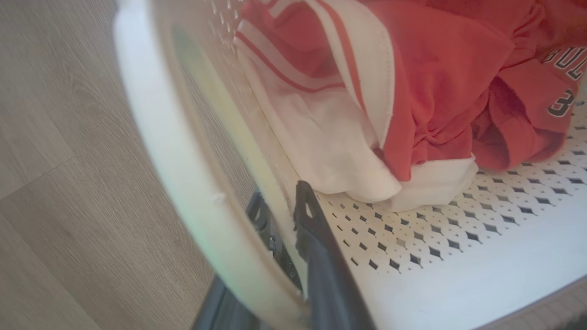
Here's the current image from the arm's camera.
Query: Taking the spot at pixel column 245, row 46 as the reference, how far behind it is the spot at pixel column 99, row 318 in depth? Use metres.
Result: About 0.325 m further away.
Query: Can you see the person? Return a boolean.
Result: False
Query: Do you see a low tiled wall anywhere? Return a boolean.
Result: False
